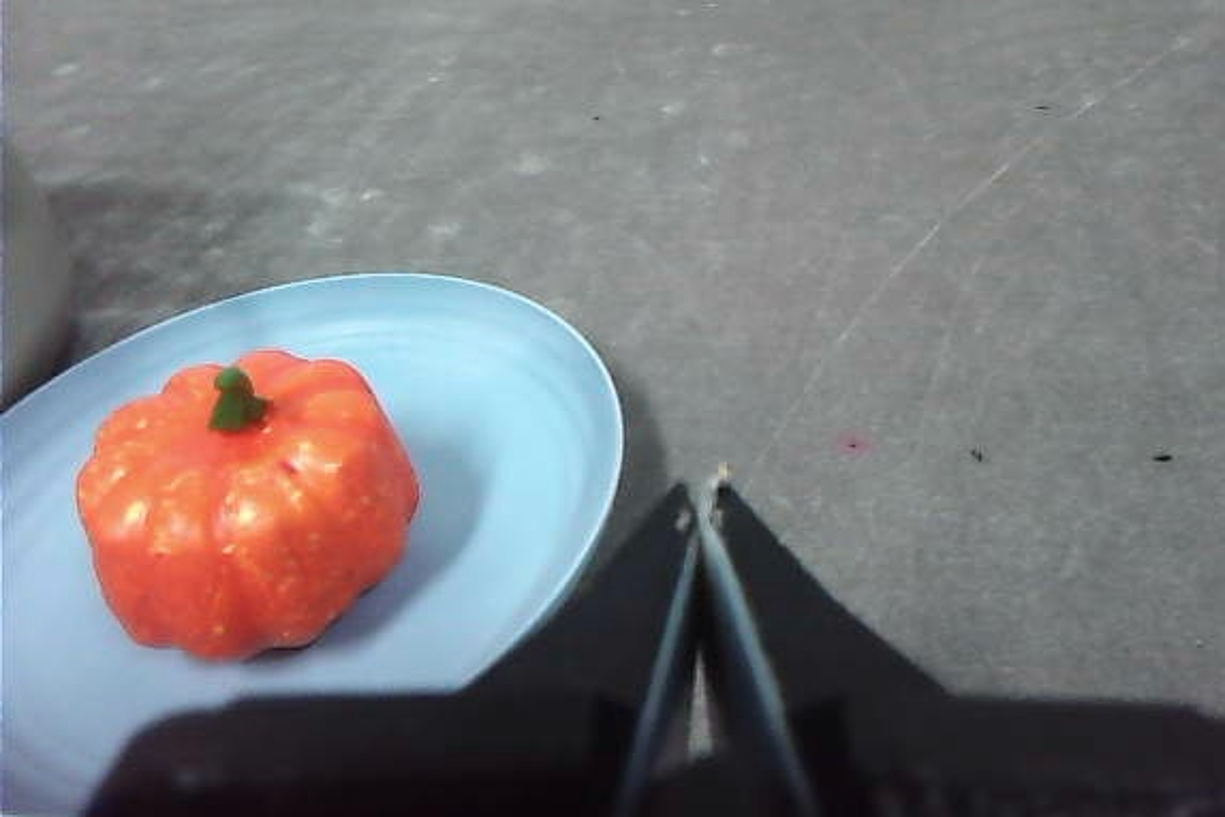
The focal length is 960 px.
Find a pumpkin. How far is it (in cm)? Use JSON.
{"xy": [246, 503], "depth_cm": 22.3}
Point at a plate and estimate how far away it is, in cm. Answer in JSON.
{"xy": [512, 390], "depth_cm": 32.3}
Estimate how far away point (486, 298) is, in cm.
33.8
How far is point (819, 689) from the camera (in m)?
0.08
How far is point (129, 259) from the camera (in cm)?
41.9
